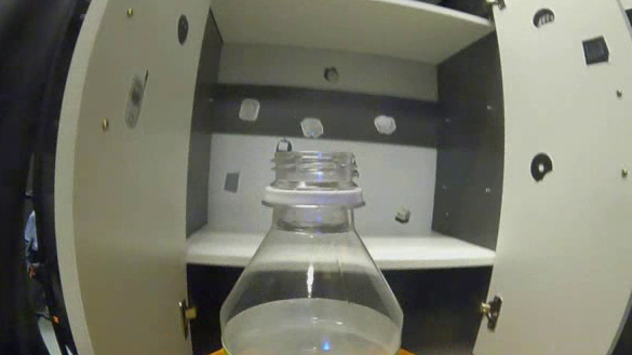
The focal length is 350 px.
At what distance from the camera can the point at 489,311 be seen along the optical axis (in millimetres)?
439

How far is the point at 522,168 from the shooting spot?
42.7 cm

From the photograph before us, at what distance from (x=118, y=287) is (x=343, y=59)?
66.2cm

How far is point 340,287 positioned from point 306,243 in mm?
19

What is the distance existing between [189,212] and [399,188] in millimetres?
434

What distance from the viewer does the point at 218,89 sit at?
669 mm

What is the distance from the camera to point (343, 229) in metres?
0.11

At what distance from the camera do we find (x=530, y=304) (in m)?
0.36

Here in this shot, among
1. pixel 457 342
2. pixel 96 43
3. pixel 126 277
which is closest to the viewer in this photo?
pixel 96 43

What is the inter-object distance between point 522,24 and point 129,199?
0.56 meters

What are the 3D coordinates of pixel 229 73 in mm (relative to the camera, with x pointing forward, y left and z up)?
(674, 178, 247)

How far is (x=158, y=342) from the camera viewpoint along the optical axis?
11.29 inches

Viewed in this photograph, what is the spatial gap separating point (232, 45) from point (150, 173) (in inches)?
19.67

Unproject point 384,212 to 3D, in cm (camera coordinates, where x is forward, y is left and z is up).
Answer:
(71.9, -14.5, -8.2)

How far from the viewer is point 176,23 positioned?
30.6cm

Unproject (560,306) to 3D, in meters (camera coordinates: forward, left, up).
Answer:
(0.304, -0.289, -0.166)

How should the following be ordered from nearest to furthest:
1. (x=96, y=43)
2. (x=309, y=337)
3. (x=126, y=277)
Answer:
(x=309, y=337), (x=96, y=43), (x=126, y=277)

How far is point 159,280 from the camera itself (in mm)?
312

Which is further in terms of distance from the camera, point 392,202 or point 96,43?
point 392,202

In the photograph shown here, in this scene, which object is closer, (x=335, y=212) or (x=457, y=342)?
(x=335, y=212)

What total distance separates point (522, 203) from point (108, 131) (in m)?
0.49

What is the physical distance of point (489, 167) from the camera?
521mm

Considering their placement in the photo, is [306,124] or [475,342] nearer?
[475,342]
